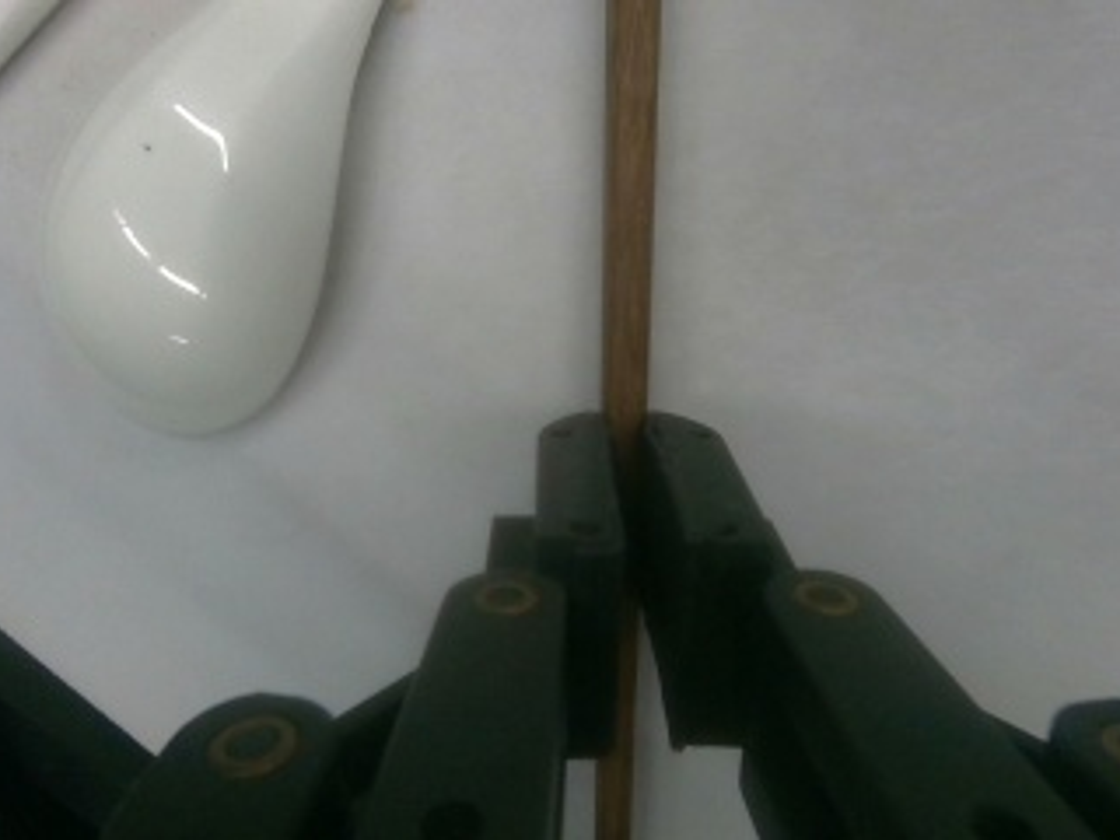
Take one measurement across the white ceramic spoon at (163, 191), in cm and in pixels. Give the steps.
Real span ≈ 4.2 cm
Endpoints: (63, 171), (327, 226)
Span in pixels = √((327 - 63)² + (226 - 171)²) = 270 px
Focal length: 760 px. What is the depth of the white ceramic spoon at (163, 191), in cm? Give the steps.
Depth = focal length · real span / span in pixels = 760 · 4.2 / 270 = 11.8 cm
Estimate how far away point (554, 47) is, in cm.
10.5
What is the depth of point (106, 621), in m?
0.126
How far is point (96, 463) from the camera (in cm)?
12.2
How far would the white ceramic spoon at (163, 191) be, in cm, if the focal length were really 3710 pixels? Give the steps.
Depth = focal length · real span / span in pixels = 3710 · 4.2 / 270 = 57.7 cm
